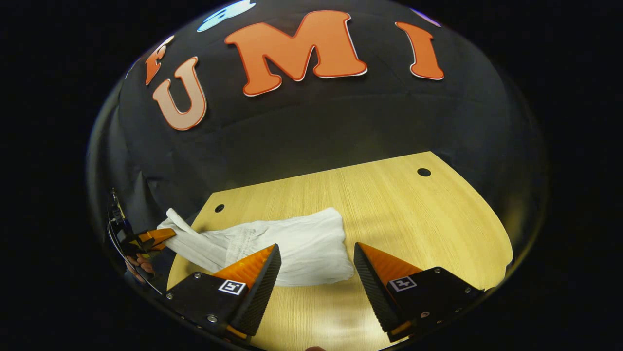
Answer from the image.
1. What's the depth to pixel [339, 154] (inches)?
Somewhere near 21.3 inches.
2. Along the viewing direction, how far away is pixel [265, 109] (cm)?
Pixel [265, 109] sits about 40.1 centimeters away.
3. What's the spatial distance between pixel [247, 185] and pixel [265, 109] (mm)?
About 396 millimeters, straight-line.
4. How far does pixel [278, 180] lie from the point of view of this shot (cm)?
65.0 centimeters from the camera.
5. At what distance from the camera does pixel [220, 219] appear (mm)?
Looks like 560 millimeters.
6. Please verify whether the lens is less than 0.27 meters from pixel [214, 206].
Nope.
